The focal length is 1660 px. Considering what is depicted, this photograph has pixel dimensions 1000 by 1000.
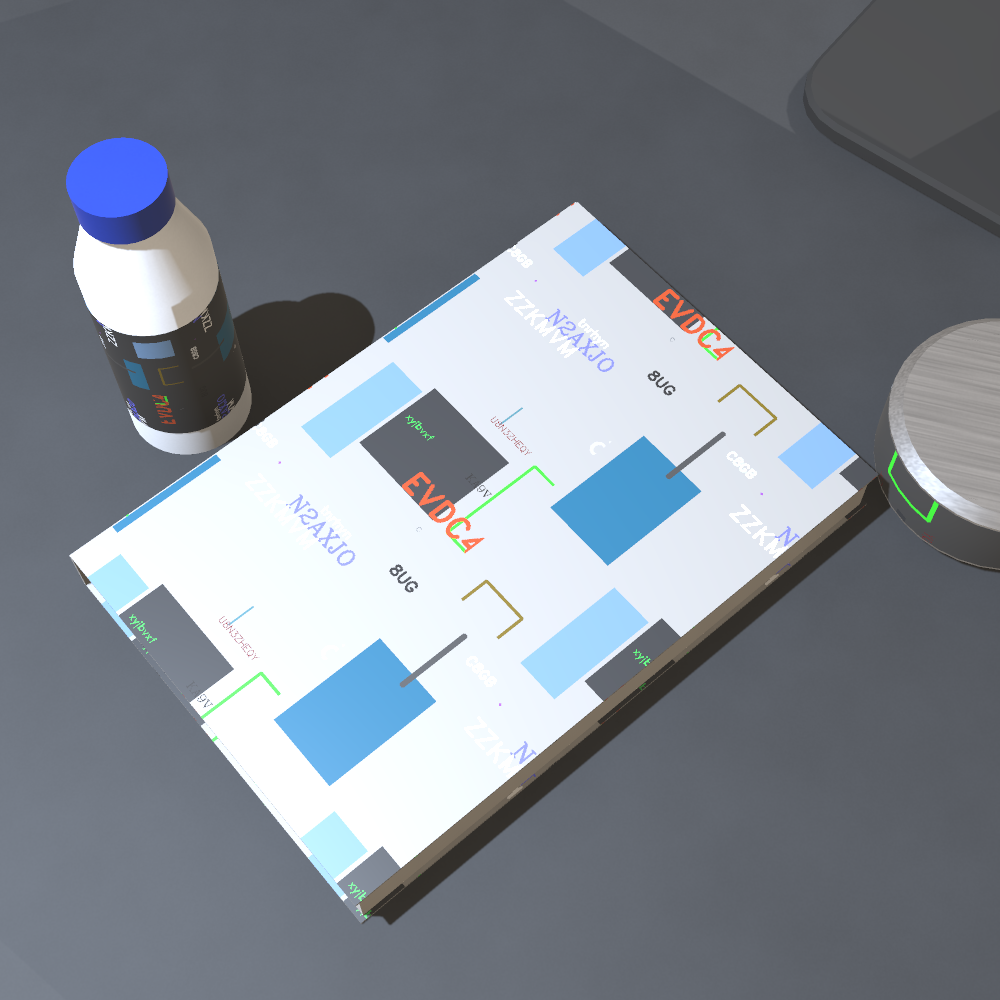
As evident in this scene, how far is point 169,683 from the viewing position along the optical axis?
55.1 centimetres

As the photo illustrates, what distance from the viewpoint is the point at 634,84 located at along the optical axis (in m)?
0.67

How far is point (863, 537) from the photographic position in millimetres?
575

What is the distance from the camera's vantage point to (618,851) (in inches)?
20.62

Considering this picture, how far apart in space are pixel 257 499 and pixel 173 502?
1.11 inches

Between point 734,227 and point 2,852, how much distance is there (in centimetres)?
34.8

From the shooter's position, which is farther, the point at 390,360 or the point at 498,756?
the point at 390,360

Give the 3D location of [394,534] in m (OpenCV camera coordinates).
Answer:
(-0.035, 0.011, 0.553)

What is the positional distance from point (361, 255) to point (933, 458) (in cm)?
22.8

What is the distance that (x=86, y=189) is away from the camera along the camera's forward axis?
0.49m

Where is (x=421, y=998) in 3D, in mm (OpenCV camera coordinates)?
(-24, 151, 503)

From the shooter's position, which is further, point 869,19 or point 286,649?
point 869,19

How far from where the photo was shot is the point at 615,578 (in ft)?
1.79

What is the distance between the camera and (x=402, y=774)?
20.21 inches

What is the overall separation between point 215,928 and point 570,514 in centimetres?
17.5

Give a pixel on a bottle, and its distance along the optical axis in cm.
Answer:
(156,299), 51.3 cm

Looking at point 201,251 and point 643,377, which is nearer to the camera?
point 201,251

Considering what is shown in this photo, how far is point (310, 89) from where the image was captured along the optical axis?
673 millimetres
